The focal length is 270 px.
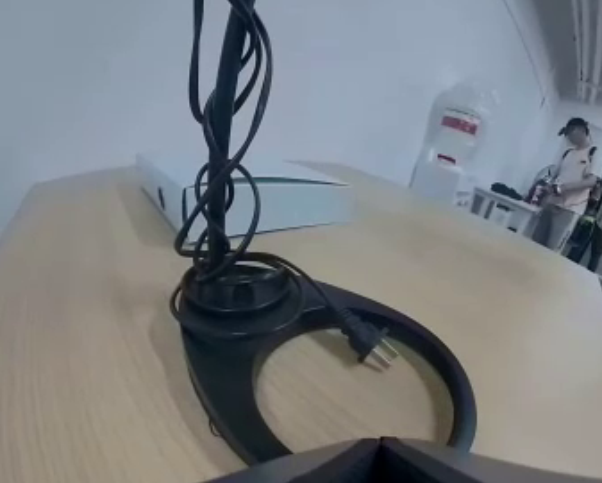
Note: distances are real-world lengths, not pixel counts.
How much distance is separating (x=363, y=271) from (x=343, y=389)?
0.523 feet

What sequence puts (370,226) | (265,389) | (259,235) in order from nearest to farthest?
(265,389) < (259,235) < (370,226)

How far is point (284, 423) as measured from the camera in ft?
0.399

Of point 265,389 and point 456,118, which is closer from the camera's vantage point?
point 265,389

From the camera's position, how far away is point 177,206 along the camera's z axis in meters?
0.289

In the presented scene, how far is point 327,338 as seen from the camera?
0.182m

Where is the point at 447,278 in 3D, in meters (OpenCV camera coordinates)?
(0.177, 0.040, 0.294)

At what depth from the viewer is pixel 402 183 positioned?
1.512m

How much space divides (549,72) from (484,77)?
215.9 centimetres

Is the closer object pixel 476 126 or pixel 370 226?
pixel 370 226

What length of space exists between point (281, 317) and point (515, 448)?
172 mm

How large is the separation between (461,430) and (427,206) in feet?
2.127

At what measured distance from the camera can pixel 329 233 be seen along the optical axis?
14.91 inches

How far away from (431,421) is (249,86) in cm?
22.5

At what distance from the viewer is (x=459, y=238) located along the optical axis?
460mm

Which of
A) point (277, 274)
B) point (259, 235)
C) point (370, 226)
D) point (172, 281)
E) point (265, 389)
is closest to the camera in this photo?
point (265, 389)

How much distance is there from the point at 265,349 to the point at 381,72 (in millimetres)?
1273

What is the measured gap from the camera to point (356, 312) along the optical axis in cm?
19.1

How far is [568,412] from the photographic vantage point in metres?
0.112

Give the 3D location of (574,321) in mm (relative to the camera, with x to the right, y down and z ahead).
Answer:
(362, 91, 232)

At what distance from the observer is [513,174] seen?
2.756 meters

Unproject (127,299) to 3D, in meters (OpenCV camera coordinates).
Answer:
(-0.141, 0.040, 0.207)

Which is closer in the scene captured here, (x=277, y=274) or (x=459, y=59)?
(x=277, y=274)
